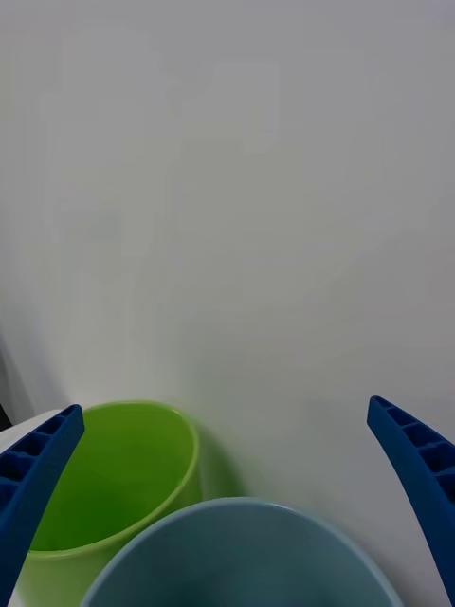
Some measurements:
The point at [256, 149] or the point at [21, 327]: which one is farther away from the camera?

the point at [21, 327]

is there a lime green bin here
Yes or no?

yes

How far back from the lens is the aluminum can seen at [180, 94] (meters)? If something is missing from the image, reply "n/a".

n/a

